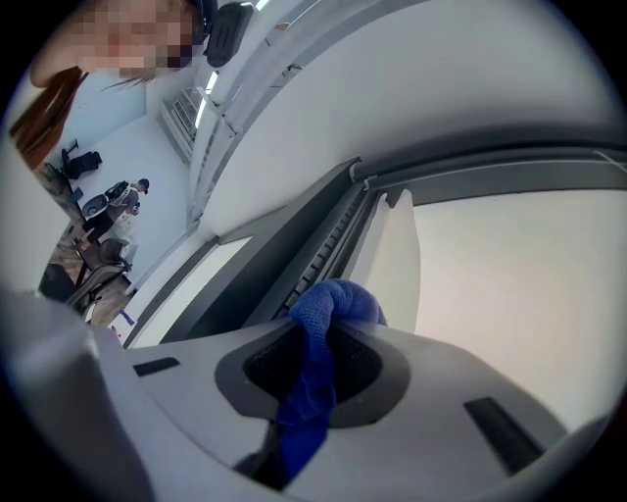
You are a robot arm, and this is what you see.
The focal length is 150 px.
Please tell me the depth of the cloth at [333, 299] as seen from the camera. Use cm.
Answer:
9.2
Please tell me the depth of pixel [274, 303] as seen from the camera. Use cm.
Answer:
11.3
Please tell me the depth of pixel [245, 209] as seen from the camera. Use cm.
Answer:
75.8
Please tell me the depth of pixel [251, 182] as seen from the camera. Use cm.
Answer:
57.0
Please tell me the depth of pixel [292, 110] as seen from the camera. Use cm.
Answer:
29.1
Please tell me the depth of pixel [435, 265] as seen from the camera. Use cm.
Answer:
14.2
